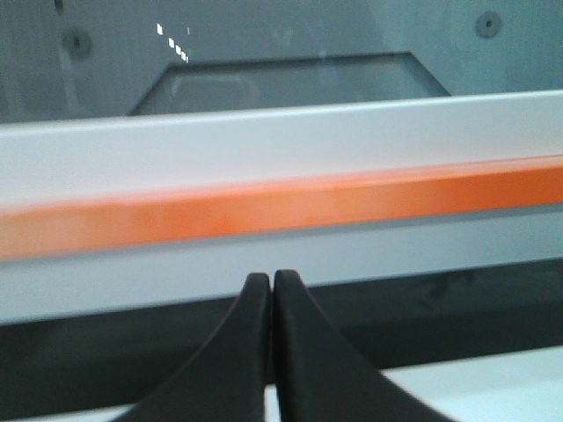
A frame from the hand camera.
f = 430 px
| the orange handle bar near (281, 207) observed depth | 215 millimeters |
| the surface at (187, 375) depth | 70 millimeters |
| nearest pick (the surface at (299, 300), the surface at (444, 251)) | the surface at (299, 300) |
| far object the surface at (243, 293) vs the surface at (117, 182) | the surface at (117, 182) |
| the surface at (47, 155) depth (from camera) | 219 millimeters |
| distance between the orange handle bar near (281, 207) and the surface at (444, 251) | 101 millimeters |
